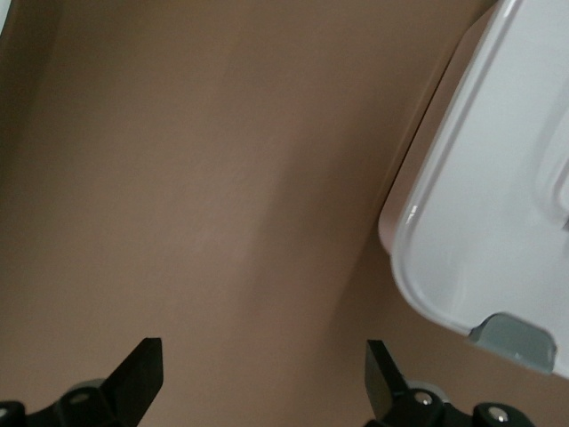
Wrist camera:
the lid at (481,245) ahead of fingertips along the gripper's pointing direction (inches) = 4
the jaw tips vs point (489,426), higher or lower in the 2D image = higher
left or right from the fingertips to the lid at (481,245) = right
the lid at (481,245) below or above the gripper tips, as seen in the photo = above
